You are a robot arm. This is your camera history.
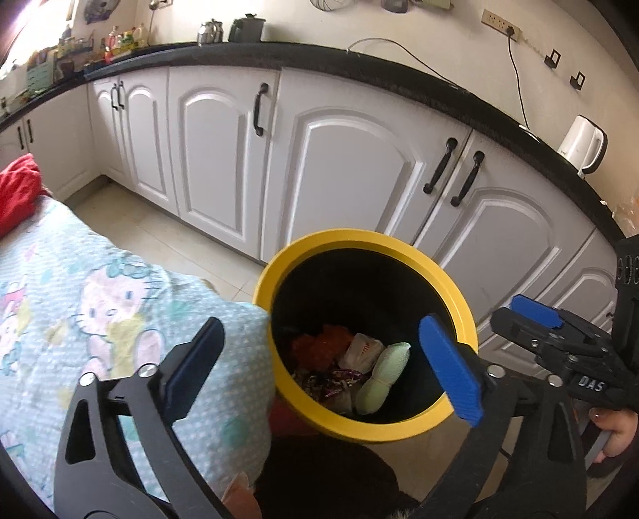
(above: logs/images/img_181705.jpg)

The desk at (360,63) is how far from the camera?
32.9 centimetres.
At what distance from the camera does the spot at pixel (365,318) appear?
42.6 centimetres.
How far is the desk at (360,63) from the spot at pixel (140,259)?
43.9 centimetres.
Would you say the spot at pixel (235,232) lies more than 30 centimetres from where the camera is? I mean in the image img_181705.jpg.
Yes.
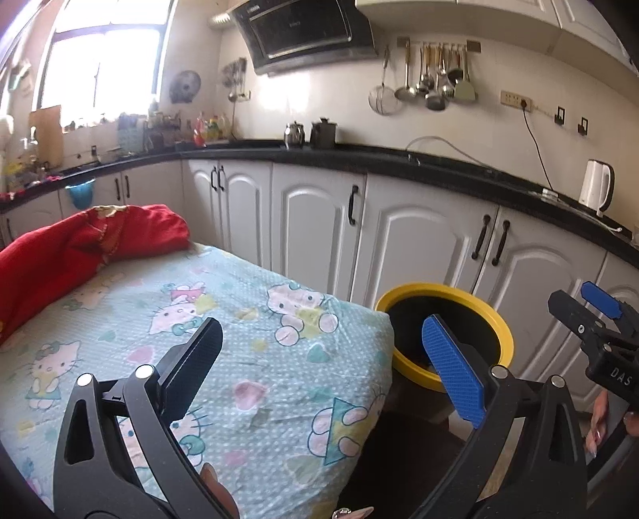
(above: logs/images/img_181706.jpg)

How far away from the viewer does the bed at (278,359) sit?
24.2 centimetres.
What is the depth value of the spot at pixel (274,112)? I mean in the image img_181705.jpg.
46.8 centimetres.
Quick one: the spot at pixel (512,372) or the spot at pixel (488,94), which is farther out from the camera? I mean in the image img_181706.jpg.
The spot at pixel (488,94).
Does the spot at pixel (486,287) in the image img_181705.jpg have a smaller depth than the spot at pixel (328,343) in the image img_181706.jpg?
No.
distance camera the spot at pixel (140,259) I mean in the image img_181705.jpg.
19.8 centimetres.
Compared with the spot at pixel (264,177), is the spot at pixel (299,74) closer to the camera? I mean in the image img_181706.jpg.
No.
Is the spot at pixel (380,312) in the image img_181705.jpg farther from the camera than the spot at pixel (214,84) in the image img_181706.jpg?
No.
